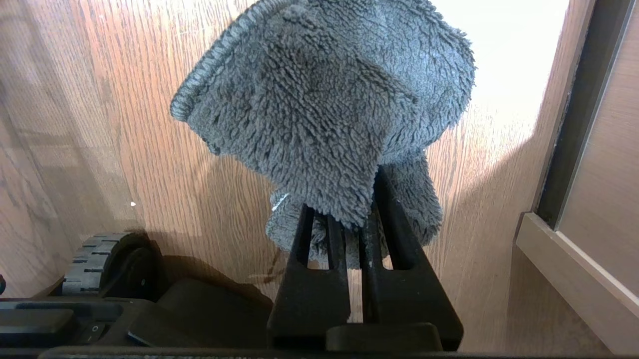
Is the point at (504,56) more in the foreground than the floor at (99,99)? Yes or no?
yes

